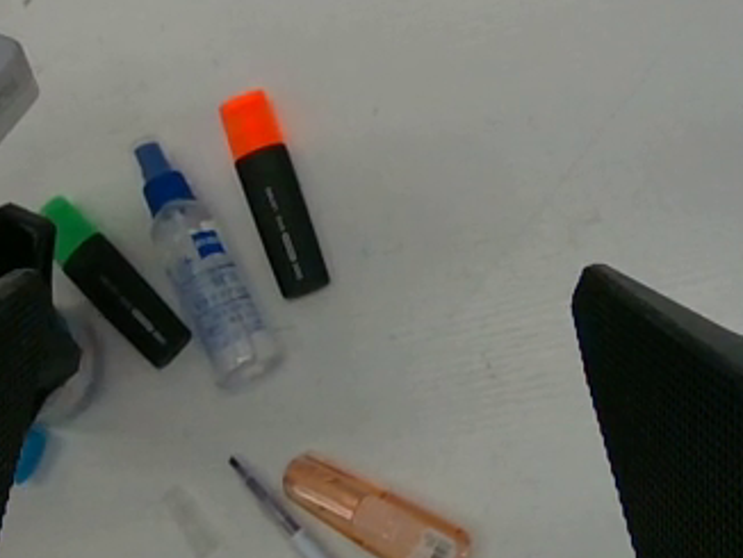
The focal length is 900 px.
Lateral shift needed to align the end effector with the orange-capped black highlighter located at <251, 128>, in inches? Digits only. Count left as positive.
1.3
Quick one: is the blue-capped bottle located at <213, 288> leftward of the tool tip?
Yes
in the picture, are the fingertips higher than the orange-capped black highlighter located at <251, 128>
No
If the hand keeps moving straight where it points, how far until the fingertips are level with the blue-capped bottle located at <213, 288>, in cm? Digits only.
13.6
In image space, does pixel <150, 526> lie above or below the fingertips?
Below
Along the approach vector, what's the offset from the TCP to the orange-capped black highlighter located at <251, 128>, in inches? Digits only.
8.5
